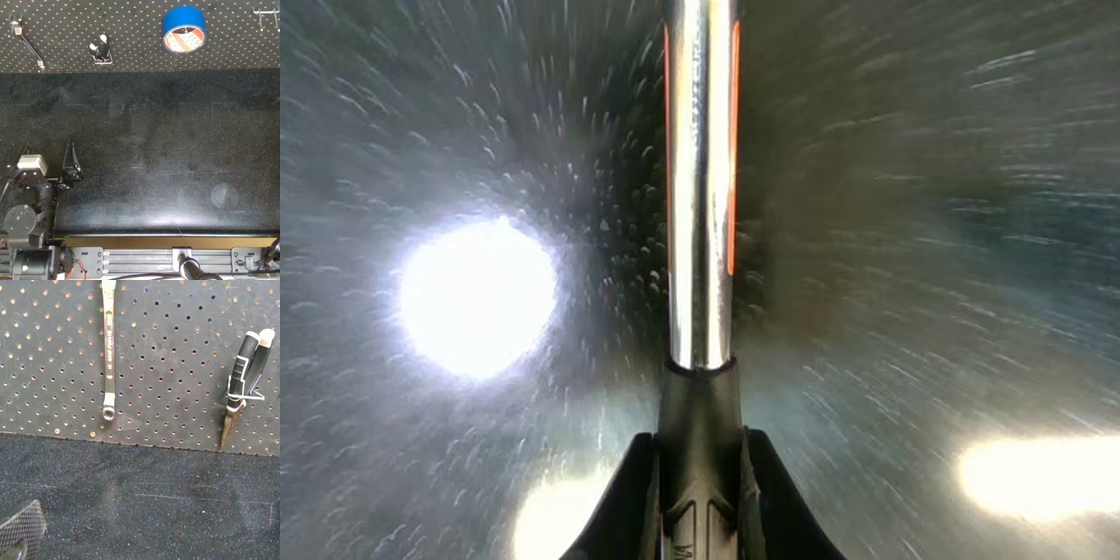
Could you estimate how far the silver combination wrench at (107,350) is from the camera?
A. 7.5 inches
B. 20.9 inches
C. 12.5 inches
C. 12.5 inches
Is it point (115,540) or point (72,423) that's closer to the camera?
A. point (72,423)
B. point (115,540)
B. point (115,540)
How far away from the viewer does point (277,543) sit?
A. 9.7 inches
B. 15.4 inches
A. 9.7 inches
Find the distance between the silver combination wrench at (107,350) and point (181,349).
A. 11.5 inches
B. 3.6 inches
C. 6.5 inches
B. 3.6 inches
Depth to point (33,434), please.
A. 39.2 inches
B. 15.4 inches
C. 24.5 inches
B. 15.4 inches
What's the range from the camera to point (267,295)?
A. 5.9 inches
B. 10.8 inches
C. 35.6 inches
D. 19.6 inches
B. 10.8 inches
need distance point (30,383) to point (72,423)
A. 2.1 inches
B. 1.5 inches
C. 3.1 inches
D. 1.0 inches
C. 3.1 inches
